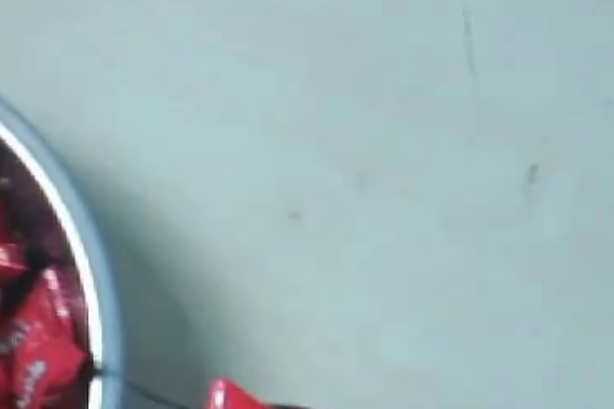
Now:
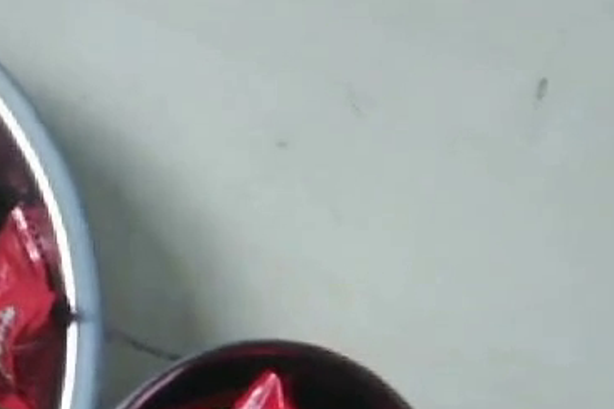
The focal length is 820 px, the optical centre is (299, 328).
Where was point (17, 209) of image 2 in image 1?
[49, 270]
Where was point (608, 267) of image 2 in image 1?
[591, 345]
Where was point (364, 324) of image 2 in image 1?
[363, 389]
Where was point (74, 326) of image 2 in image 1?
[97, 380]
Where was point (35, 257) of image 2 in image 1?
[64, 315]
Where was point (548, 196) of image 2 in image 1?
[537, 277]
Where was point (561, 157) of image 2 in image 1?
[550, 242]
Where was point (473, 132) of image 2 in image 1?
[469, 216]
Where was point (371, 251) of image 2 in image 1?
[372, 321]
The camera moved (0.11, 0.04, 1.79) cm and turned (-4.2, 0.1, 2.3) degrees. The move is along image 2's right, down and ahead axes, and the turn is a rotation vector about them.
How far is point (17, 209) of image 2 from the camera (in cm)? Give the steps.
Match in image 1: (49, 270)
Lens distortion: small
Without the rotation = (49, 270) rotated by (4.2, -0.1, -2.3) degrees = (42, 219)
Disparity in x = 42 - 17 = 25 px
Pixels from centre = 42 - 299 = -257 px
Depth = (focal length * move right - pixels from centre * move ahead) / disparity = (820 * 0.11 - (-257) * 1.79) / 25 = (90.2 - (-460.03)) / 25 = 550.23 / 25 = 22.0 cm
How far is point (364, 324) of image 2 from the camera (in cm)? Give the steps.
Match in image 1: (363, 389)
Lens distortion: small
Without the rotation = (363, 389) rotated by (4.2, -0.1, -2.3) degrees = (363, 326)
Disparity in y = 326 - 324 = 2 px, too small to triangulate
Depth ~ 23.4 cm
